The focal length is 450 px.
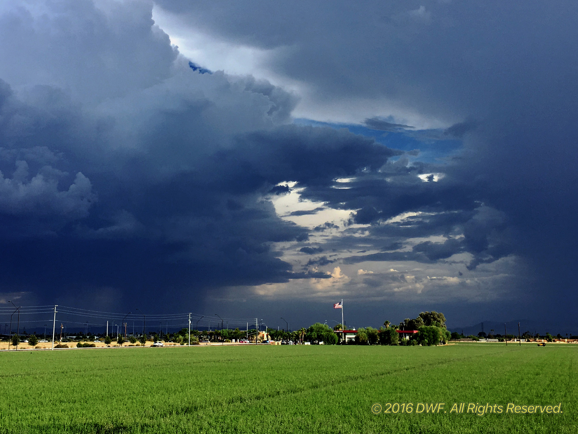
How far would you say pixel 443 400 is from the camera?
26562 mm

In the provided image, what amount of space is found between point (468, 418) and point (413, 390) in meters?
9.76

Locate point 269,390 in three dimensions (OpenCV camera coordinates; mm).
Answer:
(-1302, 11638, 30188)

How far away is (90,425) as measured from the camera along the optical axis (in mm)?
19312

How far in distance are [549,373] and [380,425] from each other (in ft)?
113

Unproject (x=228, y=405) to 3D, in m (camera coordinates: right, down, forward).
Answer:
(-3.28, 10.25, 24.44)

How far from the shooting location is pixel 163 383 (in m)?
34.4

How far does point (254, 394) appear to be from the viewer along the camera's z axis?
28391 mm

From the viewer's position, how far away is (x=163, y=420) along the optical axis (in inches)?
791

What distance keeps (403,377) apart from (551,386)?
11293 mm

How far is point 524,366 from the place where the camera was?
2158 inches

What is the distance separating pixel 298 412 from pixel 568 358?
234 feet

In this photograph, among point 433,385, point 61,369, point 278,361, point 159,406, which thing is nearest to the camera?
point 159,406

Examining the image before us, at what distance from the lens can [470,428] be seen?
1911cm

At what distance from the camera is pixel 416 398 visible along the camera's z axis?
2705 cm

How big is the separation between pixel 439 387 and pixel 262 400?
46.0 feet

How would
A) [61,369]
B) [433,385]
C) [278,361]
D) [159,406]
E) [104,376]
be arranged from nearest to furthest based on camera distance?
[159,406] → [433,385] → [104,376] → [61,369] → [278,361]

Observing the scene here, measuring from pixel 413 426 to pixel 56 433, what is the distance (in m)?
14.8

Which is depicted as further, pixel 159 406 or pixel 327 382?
pixel 327 382

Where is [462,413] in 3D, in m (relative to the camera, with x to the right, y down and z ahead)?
(8.74, 9.88, 22.53)

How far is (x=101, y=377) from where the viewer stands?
39.2 meters

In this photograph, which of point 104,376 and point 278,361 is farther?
point 278,361
